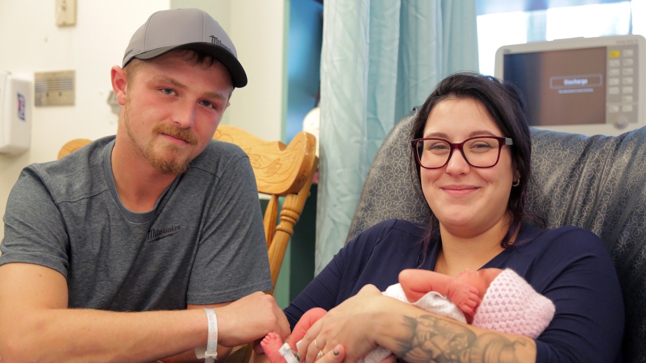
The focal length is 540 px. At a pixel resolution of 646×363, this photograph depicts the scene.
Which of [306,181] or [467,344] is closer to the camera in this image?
[467,344]

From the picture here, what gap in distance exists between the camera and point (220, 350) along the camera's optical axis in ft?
3.60

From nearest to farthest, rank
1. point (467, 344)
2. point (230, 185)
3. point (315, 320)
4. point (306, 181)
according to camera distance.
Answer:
point (467, 344) → point (315, 320) → point (230, 185) → point (306, 181)

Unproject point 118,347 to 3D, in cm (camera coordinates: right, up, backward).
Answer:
(-35, -29, -94)

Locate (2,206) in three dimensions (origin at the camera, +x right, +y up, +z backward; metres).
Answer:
(-1.28, -0.10, -2.17)

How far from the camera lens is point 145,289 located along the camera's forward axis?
3.92 feet

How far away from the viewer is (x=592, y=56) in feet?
5.27

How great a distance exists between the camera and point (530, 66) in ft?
5.56

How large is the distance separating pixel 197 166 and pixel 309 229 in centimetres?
88

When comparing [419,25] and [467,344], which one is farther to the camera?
[419,25]

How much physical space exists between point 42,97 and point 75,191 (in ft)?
3.80

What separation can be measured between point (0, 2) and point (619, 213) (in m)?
2.27

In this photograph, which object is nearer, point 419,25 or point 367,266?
point 367,266

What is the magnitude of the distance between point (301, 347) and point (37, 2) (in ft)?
6.01

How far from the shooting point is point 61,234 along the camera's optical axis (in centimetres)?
109

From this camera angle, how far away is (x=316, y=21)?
2.21 meters

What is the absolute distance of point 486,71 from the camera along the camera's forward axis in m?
2.09

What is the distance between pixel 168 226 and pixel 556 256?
0.79 m

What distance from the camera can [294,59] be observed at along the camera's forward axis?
2062 millimetres

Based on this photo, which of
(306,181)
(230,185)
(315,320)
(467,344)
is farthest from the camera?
(306,181)

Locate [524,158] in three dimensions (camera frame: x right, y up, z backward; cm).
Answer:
(40, 5, -107)

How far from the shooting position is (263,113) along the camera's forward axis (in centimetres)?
210

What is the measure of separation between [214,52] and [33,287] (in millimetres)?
573
